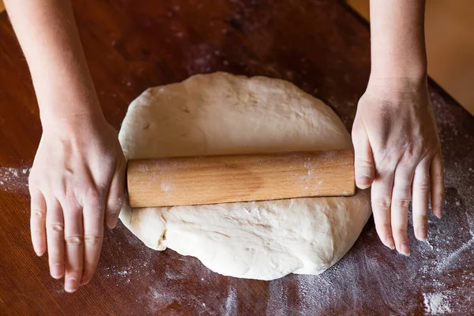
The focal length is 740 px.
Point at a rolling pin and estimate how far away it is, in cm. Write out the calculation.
Location: (238, 178)
Endpoints: (128, 184), (352, 171)
Apparent size = √((352 - 128)² + (184 - 171)²) = 224 px
Real size ≈ 22.6 cm
Depth = focal length · real size / apparent size = 740 · 22.6 / 224 = 74.7 cm
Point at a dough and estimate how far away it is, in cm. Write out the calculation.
Location: (242, 132)
Endpoints: (148, 89), (335, 262)
Apparent size = √((335 - 148)² + (262 - 89)²) = 255 px
Real size ≈ 27.4 cm
Depth = focal length · real size / apparent size = 740 · 27.4 / 255 = 79.5 cm
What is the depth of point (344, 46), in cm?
95.7
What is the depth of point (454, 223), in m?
0.817
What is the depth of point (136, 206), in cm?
74.8
